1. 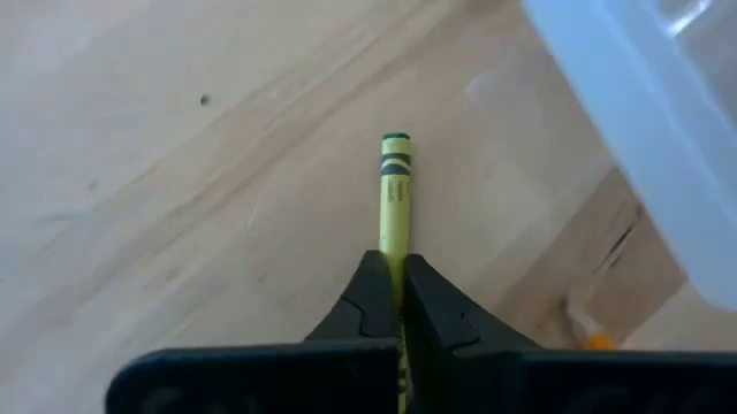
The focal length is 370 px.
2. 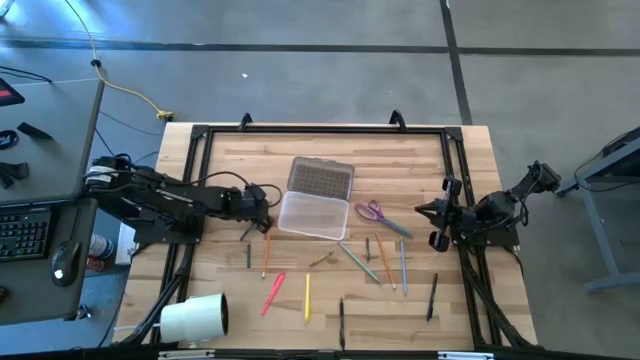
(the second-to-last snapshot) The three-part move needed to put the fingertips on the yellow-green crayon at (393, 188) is 4 mm to the left, 27 mm up and 4 mm back.
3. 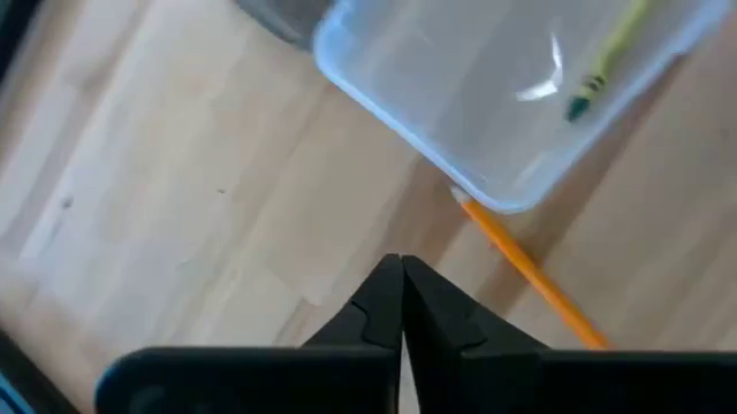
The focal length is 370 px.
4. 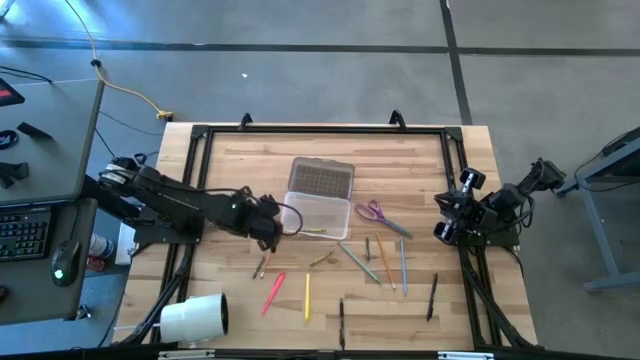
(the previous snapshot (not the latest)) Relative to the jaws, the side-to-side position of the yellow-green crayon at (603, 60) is 103 mm to the right.
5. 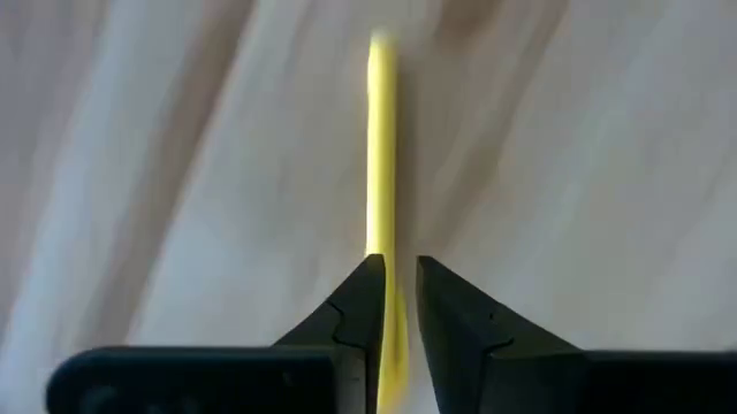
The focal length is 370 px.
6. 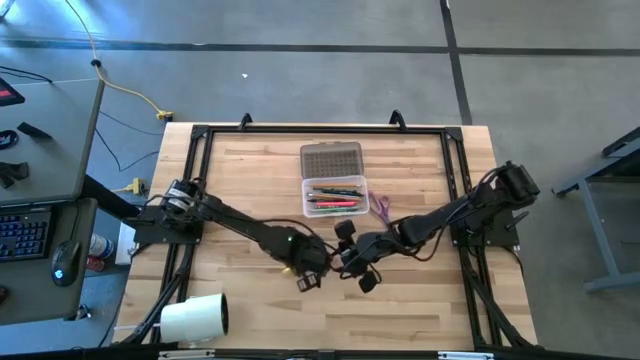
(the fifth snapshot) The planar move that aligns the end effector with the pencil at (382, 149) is 6 mm to the left and 31 mm up.
